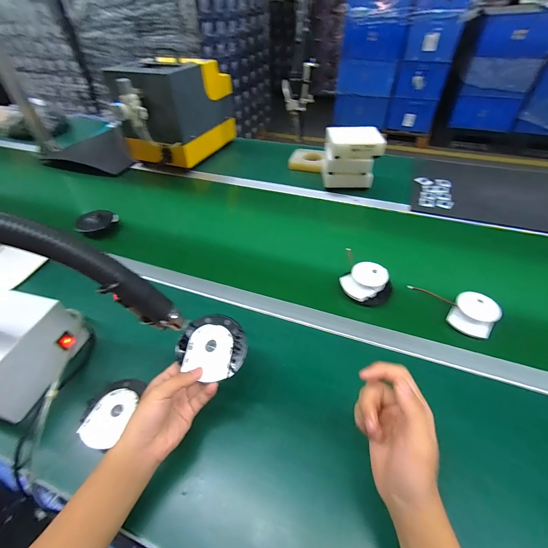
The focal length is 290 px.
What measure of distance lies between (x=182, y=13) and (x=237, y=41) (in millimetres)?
428

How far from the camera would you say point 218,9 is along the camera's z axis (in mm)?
1950

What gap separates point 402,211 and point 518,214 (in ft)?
1.303

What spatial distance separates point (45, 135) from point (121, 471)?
1324 mm

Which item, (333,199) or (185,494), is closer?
(185,494)

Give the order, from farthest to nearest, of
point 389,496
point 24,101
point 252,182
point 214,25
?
point 214,25, point 24,101, point 252,182, point 389,496

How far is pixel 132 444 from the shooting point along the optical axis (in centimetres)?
32.5

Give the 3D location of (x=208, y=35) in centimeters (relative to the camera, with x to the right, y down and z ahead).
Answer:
(-45.3, -163.5, 198.5)

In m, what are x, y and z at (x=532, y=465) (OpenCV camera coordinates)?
(0.333, 0.247, 0.372)

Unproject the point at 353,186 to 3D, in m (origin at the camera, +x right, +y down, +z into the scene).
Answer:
(0.241, -0.262, 0.869)

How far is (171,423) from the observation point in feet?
1.192

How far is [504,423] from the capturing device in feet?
1.266

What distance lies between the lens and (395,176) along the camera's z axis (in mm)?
935

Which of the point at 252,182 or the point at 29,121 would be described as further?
the point at 29,121

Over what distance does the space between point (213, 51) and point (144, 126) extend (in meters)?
1.646

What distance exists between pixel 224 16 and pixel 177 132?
1.729 metres

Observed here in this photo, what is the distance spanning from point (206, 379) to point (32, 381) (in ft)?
0.924

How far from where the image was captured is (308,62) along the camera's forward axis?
0.880 metres

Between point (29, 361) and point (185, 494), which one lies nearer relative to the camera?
point (185, 494)

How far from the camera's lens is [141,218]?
4.081 feet

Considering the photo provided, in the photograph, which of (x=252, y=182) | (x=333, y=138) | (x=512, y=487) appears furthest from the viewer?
(x=252, y=182)

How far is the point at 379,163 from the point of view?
39.07 inches

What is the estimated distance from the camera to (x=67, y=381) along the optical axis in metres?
0.470
